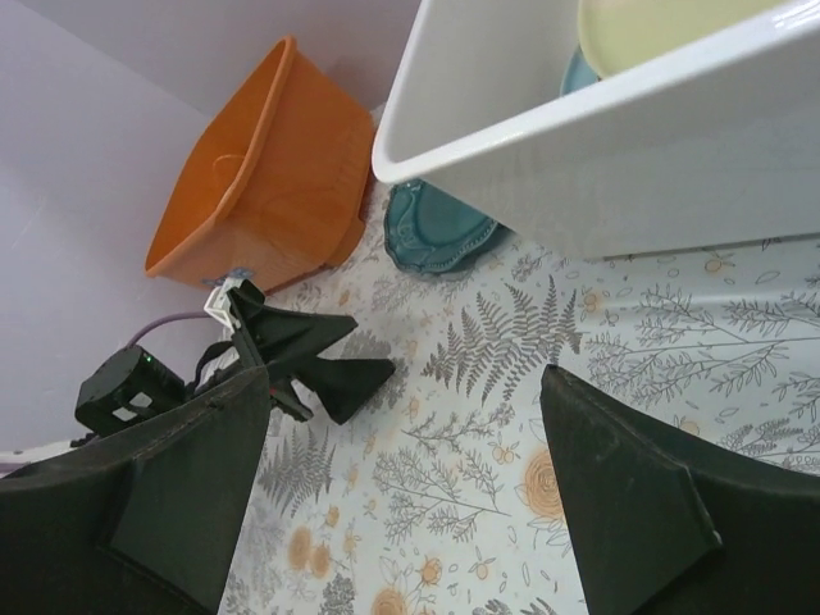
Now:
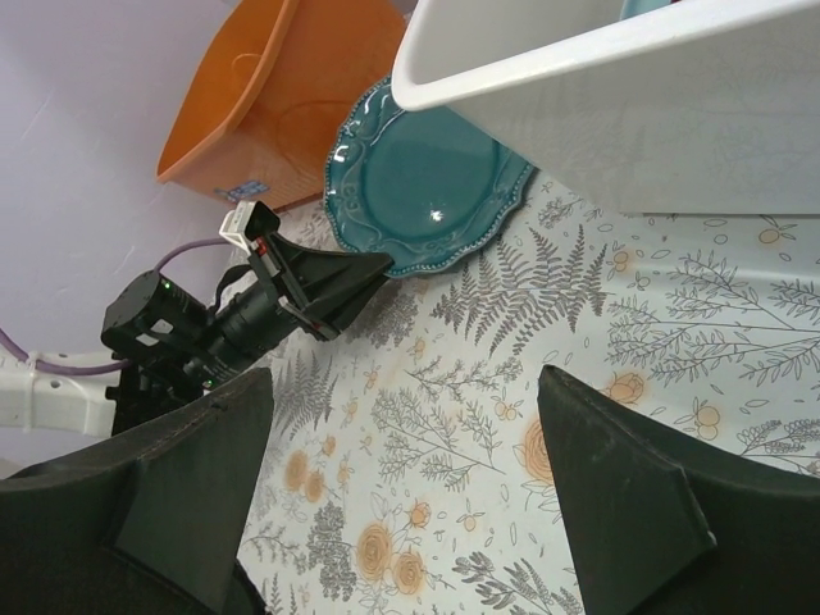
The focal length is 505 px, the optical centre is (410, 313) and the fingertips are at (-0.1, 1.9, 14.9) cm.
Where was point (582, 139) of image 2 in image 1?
[542, 196]
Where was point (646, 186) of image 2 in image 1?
[603, 233]
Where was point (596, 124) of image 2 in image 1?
[552, 183]
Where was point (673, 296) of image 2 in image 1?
[640, 327]
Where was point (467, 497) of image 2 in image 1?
[476, 545]
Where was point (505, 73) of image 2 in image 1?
[470, 146]
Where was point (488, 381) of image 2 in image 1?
[483, 428]
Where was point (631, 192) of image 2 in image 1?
[591, 240]
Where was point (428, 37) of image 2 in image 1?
[403, 120]
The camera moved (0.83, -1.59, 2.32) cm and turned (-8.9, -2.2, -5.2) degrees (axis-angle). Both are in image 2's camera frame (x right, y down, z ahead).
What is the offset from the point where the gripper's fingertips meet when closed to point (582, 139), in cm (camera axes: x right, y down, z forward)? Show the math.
Match in image 1: (542, 196)
Lens distortion: small, but the shift is too small to rely on once the turn is undone
Depth by eye ≈ 21.9 cm
Right of the camera = (x - centre x) × depth / focal length = (582 - 410) × 21.9 / 505 = 7.5 cm
Down from the camera = (y - centre y) × depth / focal length = (139 - 313) × 21.9 / 505 = -7.5 cm
Offset = (right, down, depth) - fingertips = (7.5, -7.5, 21.9) - (-0.1, 1.9, 14.9) = (7.6, -9.4, 7.0) cm
Would closing now pinch that exact spot? no
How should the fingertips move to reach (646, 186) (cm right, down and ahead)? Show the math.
Match in image 1: (603, 233)
Lens distortion: small
Corrected for the turn = (603, 233) rotated by (8.9, 2.2, 5.2) degrees = (643, 168)
Parallax in y = 168 - 186 = -18 px
Pixels from centre = 168 - 313 = -145 px
Depth = (focal length × move down - pixels from centre × move ahead) / parallax = (505 × (-1.59) - (-145) × 2.32) / (-18) = (-802.95 - (-336.4)) / (-18) = -466.55 / (-18) = 25.9 cm
Right of the camera = (x - centre x) × depth / focal length = (646 - 410) × 25.9 / 505 = 12.1 cm
Down from the camera = (y - centre y) × depth / focal length = (186 - 313) × 25.9 / 505 = -6.5 cm
Offset = (right, down, depth) - fingertips = (12.1, -6.5, 25.9) - (-0.1, 1.9, 14.9) = (12.2, -8.4, 11.0) cm
Would closing now pinch that exact spot? no
